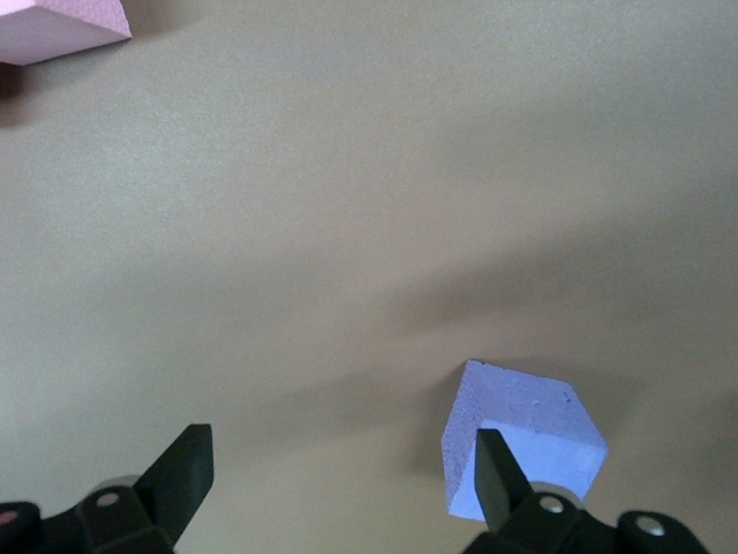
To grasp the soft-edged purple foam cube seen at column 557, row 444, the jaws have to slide right.
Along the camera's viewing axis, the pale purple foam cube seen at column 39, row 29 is 18.5 cm out.
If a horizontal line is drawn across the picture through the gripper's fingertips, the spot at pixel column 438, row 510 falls below it.
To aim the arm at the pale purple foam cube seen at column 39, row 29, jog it 12.8 cm left and 16.5 cm up.
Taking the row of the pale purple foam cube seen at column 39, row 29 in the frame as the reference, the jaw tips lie below it.
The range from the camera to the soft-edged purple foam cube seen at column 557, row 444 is 20.8 cm.
